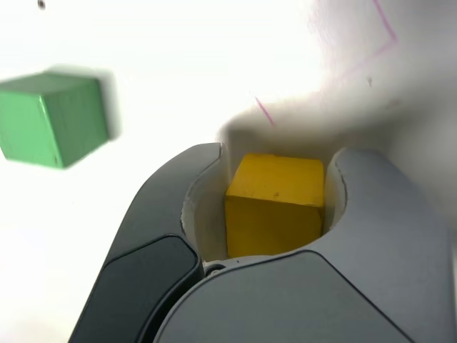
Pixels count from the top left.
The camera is 13.9 cm above the table.
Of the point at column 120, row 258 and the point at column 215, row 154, the point at column 215, row 154 is lower.
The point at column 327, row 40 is 0.0 cm above the table.
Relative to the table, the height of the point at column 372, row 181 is 6.3 cm.
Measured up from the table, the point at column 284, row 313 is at 10.6 cm.
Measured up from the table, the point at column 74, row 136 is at 2.7 cm.
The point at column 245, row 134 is 0.0 cm above the table.
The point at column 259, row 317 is 10.8 cm above the table.
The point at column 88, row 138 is 1.8 cm above the table.
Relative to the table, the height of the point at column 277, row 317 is 10.7 cm.
